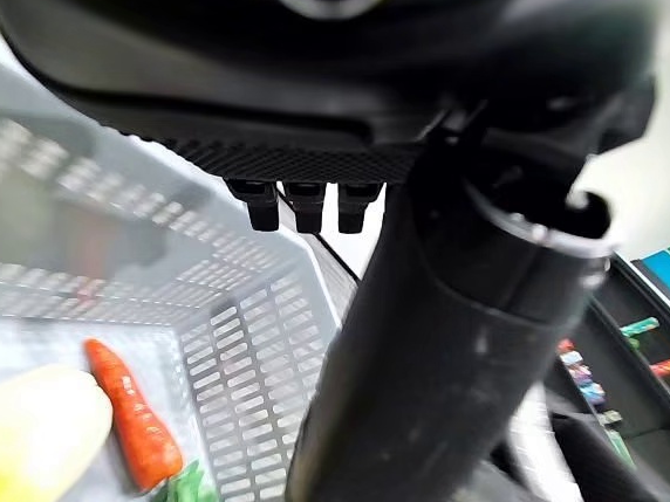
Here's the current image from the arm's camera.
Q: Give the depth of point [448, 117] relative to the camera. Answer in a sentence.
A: The distance between the lens and point [448, 117] is 54mm.
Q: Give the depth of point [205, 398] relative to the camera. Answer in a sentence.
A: The distance between the lens and point [205, 398] is 352mm.
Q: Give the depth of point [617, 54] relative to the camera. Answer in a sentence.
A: The distance between the lens and point [617, 54] is 45mm.
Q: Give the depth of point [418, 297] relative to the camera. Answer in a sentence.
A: The distance between the lens and point [418, 297] is 61mm.
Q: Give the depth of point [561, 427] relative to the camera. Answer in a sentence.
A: The distance between the lens and point [561, 427] is 164mm.
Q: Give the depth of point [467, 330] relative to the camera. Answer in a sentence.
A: The distance between the lens and point [467, 330] is 60mm.
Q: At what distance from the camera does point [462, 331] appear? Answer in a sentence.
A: The distance between the lens and point [462, 331] is 60mm.
